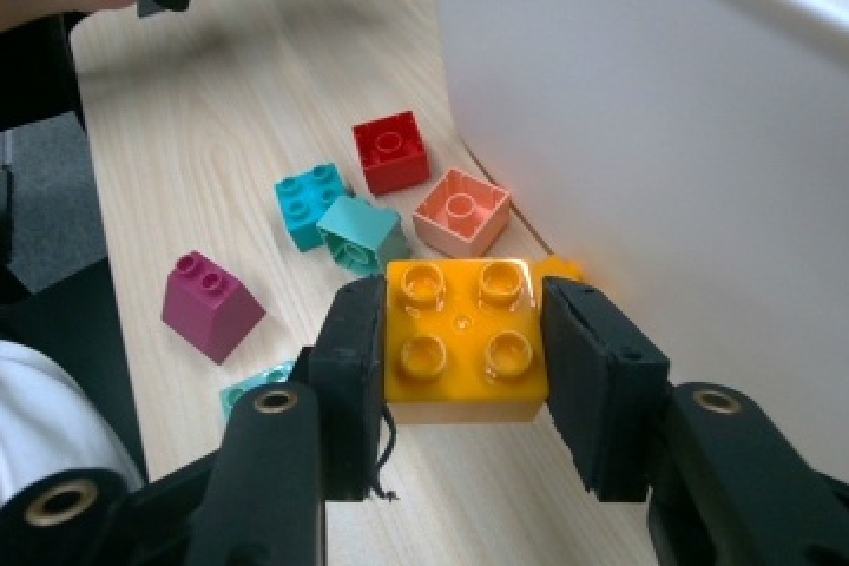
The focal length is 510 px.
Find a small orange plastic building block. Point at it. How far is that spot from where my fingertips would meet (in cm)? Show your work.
Where the fingertips would meet: at (459, 312), depth ≈ 11.2 cm
Small orange plastic building block: at (463, 213), depth ≈ 23.4 cm
Ahead = object depth - fingertip depth = 23.4 - 11.2 = 12.2 cm
Right of the fingertips ≈ 1.1 cm
Down from the fingertips ≈ -3.8 cm
Distance = √(ahead² + right² + down²) = √(12.2² + 1.1² + (-3.8)²) = 12.8 cm
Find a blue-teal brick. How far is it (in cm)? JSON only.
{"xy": [359, 227], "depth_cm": 21.4}
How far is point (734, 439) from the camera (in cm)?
6.0
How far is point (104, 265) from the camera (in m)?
0.360
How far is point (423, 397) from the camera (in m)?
0.095
